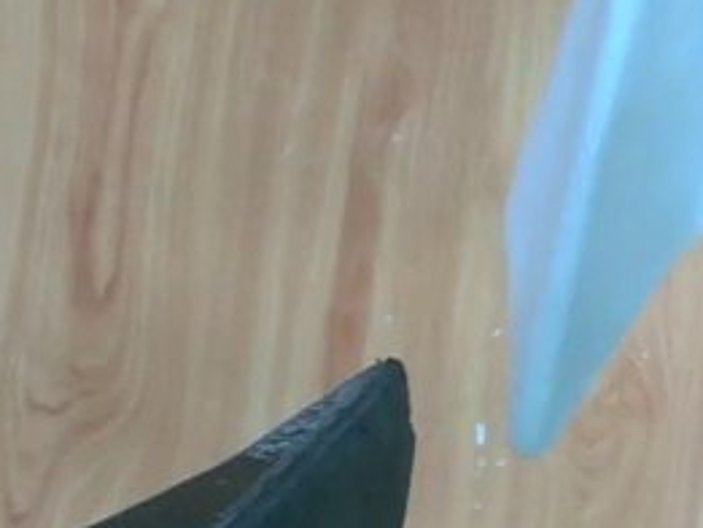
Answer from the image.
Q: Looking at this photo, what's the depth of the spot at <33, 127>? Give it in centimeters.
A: 47.4 cm
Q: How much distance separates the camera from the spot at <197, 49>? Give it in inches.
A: 18.3 in
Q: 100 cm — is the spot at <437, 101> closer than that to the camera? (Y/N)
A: Y
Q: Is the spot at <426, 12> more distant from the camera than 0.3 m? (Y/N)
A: Y
